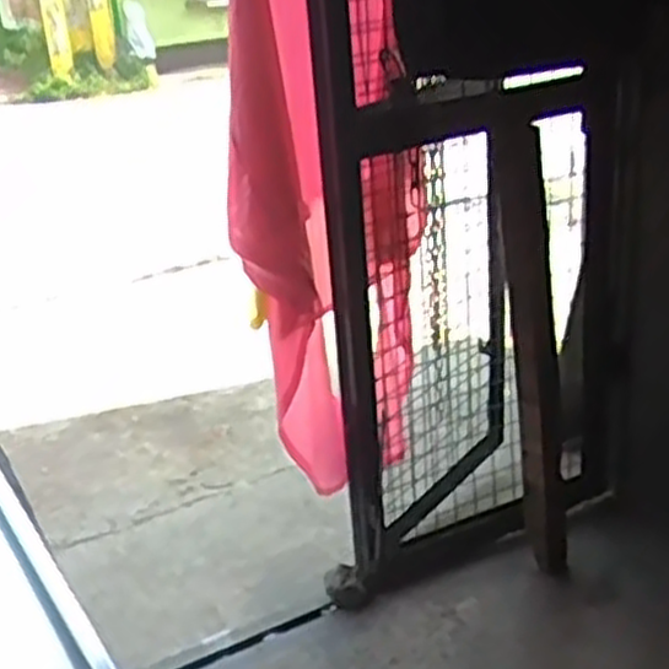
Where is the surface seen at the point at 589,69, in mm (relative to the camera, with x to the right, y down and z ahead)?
(536, -557, 1964)

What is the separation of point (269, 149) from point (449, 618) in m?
1.075

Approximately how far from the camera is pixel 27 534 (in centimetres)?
100.6

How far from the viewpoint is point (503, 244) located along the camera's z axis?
80.83 inches

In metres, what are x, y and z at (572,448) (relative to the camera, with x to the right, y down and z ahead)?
(0.574, 0.274, 2.289)

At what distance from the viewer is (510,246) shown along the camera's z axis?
204.7 centimetres

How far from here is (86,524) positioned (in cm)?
281.6

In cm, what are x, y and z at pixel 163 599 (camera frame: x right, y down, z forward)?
(-38.8, 60.2, 213.6)

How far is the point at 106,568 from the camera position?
2.341m

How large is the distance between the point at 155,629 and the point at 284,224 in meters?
1.001

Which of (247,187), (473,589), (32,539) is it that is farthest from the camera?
(473,589)

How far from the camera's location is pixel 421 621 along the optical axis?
204.9cm

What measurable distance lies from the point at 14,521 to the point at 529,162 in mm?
1344

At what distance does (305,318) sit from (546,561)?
817mm

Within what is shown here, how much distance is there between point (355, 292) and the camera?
6.233 feet

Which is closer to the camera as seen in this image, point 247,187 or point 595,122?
point 247,187

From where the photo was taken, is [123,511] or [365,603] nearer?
[365,603]

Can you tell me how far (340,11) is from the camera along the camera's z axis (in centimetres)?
169.8

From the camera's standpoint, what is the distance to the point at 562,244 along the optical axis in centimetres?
216.2

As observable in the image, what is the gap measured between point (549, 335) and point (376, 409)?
0.412 metres

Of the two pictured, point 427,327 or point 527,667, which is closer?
point 527,667

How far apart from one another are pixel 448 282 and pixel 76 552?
1.258 meters

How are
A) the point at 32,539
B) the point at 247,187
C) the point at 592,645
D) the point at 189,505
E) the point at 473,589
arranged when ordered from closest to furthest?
the point at 32,539 → the point at 247,187 → the point at 592,645 → the point at 473,589 → the point at 189,505
